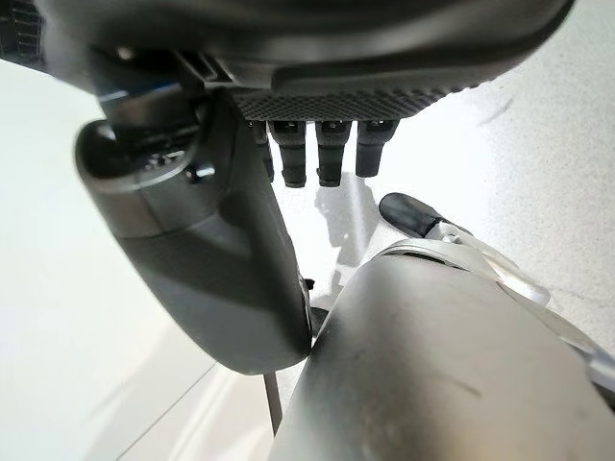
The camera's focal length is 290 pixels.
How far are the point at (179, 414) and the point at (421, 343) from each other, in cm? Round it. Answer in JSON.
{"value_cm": 47}
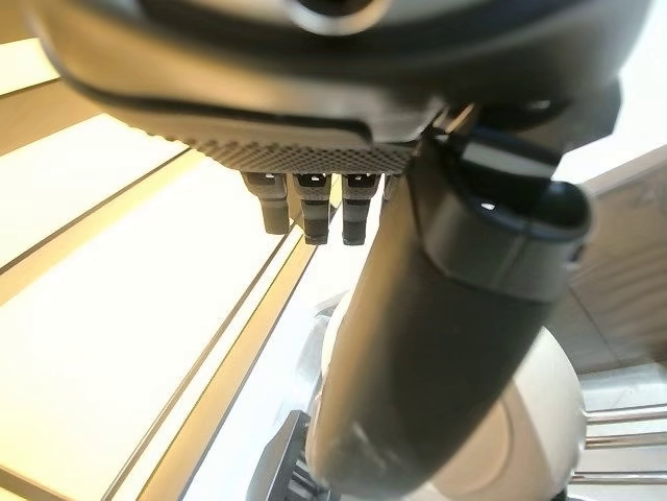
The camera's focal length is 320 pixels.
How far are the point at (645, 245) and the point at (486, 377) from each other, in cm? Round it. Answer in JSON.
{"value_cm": 30}
